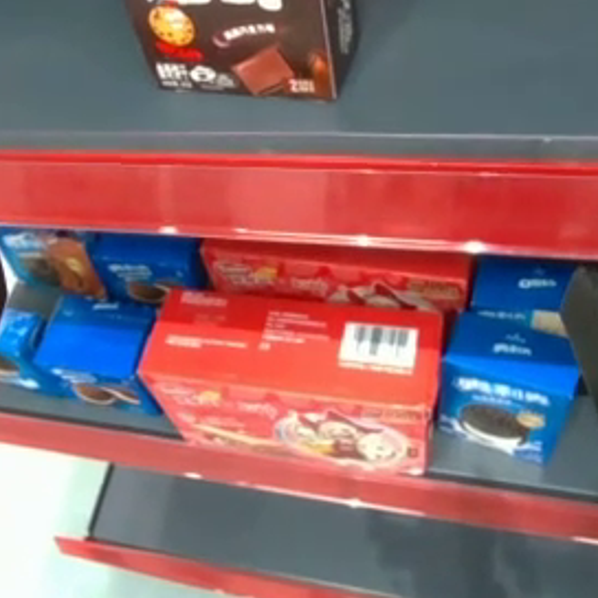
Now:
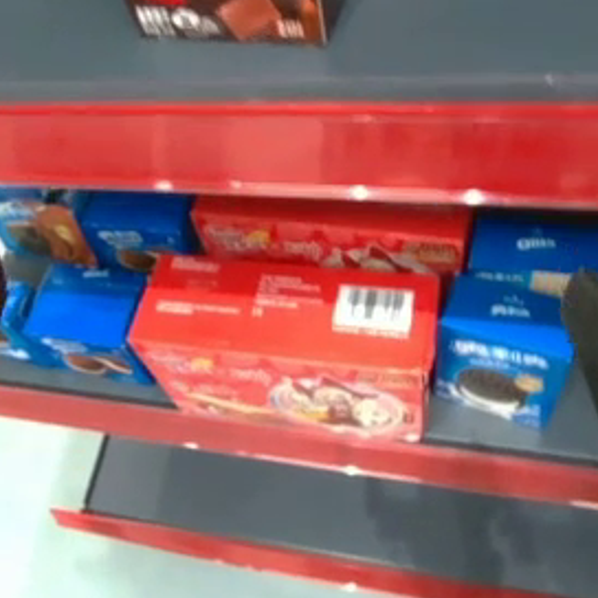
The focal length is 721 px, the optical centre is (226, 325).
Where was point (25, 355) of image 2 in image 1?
[34, 384]
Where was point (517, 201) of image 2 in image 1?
[517, 251]
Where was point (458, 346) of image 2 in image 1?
[461, 382]
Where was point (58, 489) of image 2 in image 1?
[62, 517]
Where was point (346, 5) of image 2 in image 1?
[355, 63]
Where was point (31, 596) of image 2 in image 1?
out of view
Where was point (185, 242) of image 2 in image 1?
[194, 277]
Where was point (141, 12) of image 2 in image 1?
[161, 66]
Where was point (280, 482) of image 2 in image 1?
[283, 513]
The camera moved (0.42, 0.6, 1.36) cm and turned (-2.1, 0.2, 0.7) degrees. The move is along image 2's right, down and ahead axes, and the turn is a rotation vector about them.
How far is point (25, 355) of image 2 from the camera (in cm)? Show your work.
Same point in image 1: (34, 384)
Lens distortion: small
With the camera's turn undone = (34, 384) rotated by (2.1, -0.2, -0.7) degrees = (32, 360)
Shift in x = 32 - 25 = 7 px, too small to triangulate
Depth ~ 76.2 cm
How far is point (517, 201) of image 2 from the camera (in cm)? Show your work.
Same point in image 1: (517, 251)
Lens distortion: small
With the camera's turn undone = (517, 251) rotated by (2.1, -0.2, -0.7) degrees = (514, 221)
Shift in y = 221 - 201 = 20 px
Pixels from centre = 221 - 325 = -104 px
Depth = (focal length * move down - pixels from centre * move ahead) / shift = (721 * 0.6 - (-104) * 1.36) / 20 = (432.6 - (-141.44)) / 20 = 574.04 / 20 = 28.7 cm
